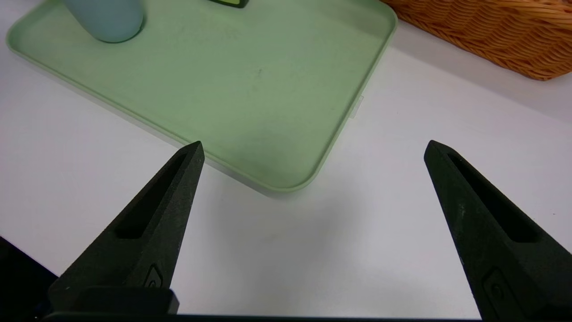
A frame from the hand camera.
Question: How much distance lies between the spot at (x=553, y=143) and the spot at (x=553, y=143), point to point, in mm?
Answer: 1 mm

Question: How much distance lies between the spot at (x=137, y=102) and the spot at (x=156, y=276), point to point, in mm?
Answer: 267 mm

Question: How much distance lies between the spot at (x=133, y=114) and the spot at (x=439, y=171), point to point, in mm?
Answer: 279 mm

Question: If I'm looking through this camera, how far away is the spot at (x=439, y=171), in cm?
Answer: 10.8 cm

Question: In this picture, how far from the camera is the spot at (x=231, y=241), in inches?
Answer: 9.6 in

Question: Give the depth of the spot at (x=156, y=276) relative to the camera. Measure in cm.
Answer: 7.6 cm

